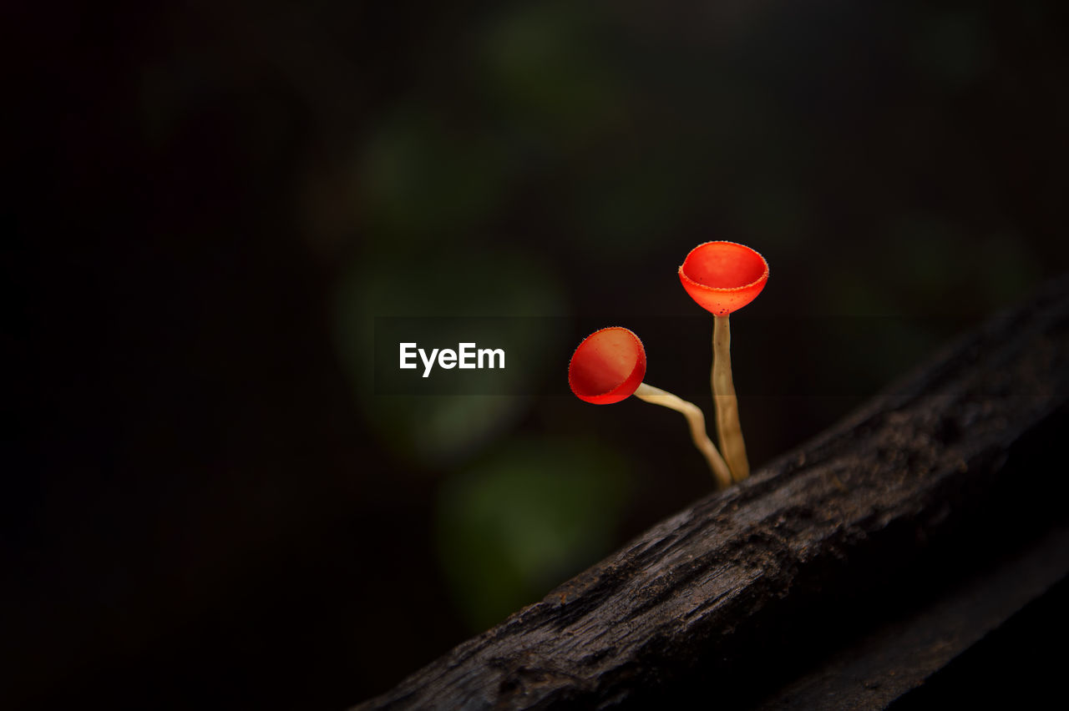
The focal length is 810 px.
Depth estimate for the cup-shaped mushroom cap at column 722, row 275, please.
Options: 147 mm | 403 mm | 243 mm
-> 147 mm
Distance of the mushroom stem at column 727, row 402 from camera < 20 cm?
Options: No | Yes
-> Yes
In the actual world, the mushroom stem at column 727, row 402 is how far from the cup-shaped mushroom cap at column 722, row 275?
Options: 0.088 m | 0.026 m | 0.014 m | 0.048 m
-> 0.026 m
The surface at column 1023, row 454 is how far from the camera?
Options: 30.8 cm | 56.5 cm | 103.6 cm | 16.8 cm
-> 16.8 cm
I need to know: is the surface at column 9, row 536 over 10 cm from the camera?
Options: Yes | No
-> Yes
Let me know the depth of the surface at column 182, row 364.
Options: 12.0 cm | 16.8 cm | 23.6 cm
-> 23.6 cm
